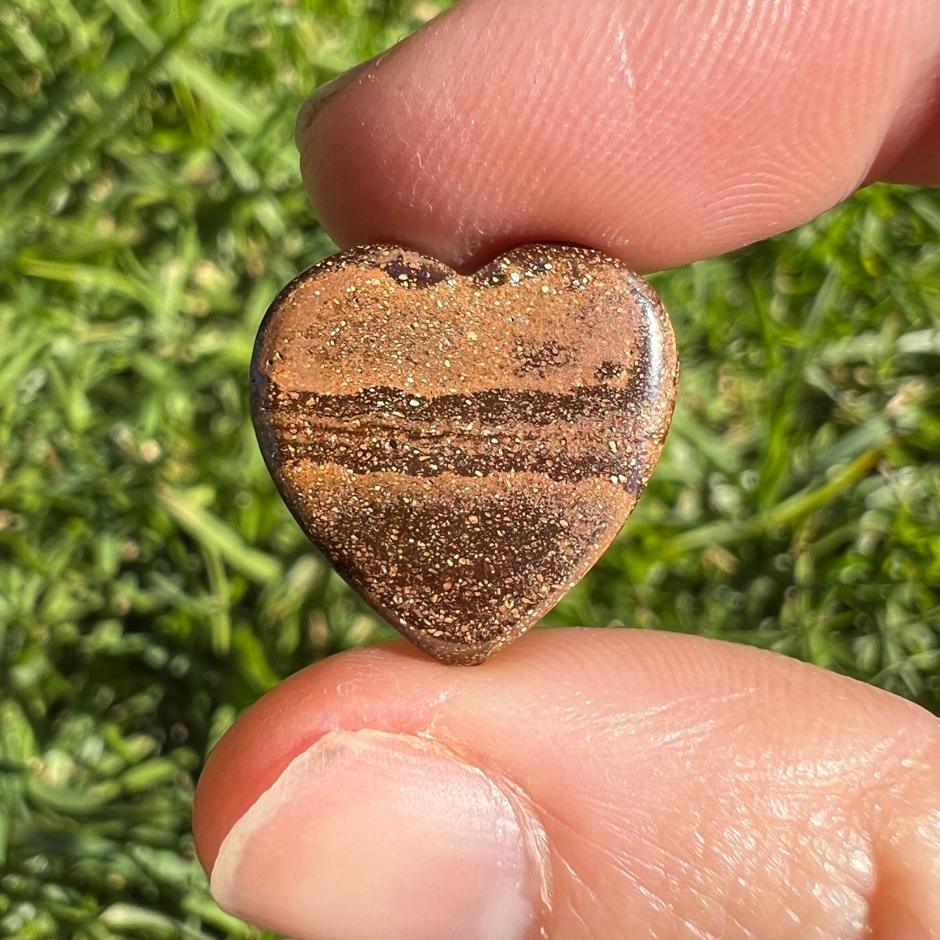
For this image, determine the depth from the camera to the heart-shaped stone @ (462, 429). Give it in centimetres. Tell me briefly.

Roughly 7.1 cm.

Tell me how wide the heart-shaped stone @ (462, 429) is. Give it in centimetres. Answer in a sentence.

It measures about 1.9 cm.

